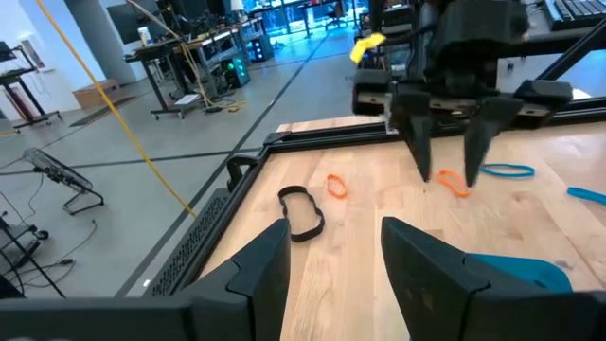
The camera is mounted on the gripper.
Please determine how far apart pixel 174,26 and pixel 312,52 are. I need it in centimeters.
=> Somewhere around 254.8 centimeters.
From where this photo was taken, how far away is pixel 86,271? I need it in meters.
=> 1.818 meters or so.
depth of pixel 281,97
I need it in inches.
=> The camera is 155.1 inches from pixel 281,97.
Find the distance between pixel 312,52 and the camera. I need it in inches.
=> I'd estimate 217.3 inches.
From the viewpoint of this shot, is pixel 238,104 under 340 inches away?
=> Yes.
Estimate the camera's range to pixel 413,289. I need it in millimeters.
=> 81 millimeters.
